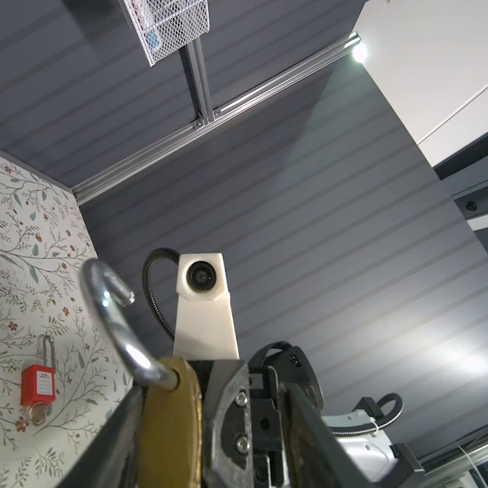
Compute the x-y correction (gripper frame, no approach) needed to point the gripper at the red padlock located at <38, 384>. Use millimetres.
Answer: left 237 millimetres; down 244 millimetres
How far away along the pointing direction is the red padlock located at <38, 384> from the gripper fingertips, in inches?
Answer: 7.8 inches
